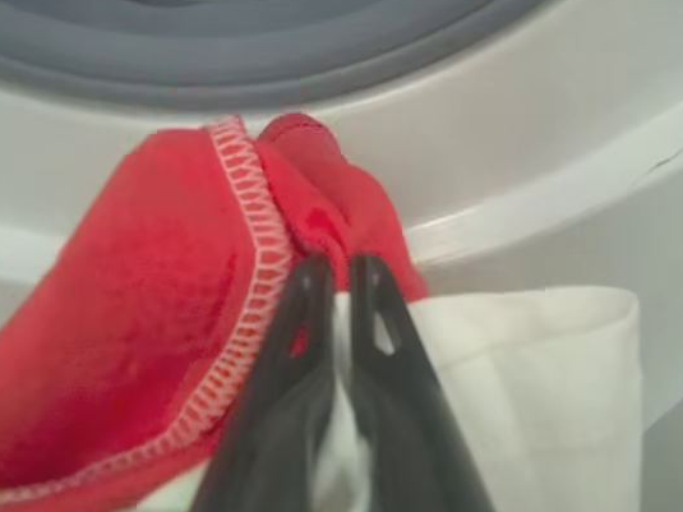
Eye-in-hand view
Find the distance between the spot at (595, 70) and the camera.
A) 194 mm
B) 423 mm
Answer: A
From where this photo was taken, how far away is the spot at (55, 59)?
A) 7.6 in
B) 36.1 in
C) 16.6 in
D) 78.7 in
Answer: A
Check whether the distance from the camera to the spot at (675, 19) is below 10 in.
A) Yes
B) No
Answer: A
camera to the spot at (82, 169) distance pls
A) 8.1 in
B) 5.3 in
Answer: A
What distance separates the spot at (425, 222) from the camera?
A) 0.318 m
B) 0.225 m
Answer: B
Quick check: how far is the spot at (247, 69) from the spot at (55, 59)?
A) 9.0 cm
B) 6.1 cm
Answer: B
